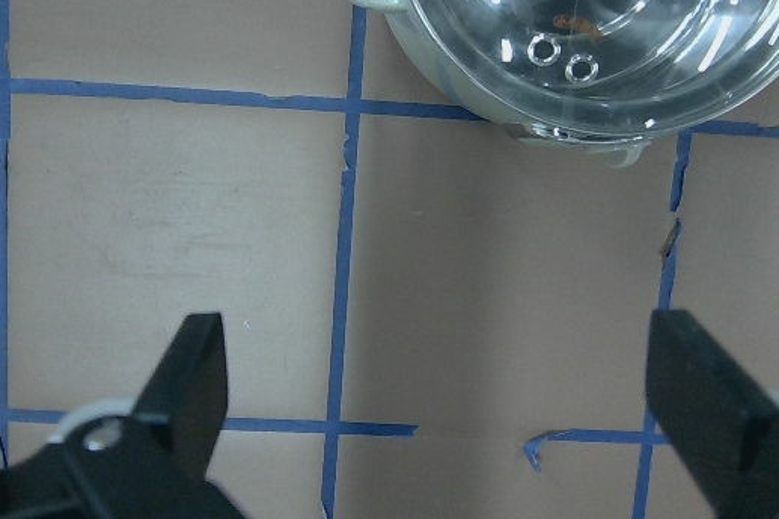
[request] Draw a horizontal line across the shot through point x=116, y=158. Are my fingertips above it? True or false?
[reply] False.
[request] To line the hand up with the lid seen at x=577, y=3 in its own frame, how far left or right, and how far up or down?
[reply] Shift 3.9 inches to the right and 3.0 inches up.
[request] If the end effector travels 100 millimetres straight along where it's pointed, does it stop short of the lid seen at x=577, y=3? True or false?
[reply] true
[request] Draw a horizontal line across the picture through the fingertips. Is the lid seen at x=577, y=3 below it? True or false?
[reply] False.
